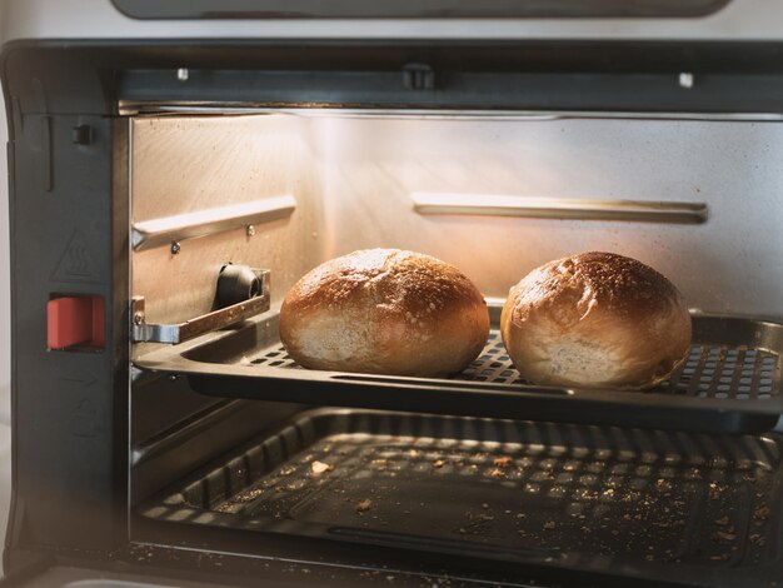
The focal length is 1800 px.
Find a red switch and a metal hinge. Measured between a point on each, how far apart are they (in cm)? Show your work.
Red switch: pixel (75, 322), depth ≈ 79.4 cm
Metal hinge: pixel (202, 320), depth ≈ 84.4 cm
Gap across the image ≈ 5.0 cm
Depth gap = 84.4 - 79.4 = 5.0 cm
Straight-line distance = sqrt(gap across the image^2 + depth gap^2) = sqrt(5.0^2 + 5.0^2) = 7.1 cm
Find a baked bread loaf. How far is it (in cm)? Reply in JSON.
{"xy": [385, 314], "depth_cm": 86.2}
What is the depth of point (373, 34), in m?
0.73
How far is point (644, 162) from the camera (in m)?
0.96
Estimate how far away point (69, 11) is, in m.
0.76
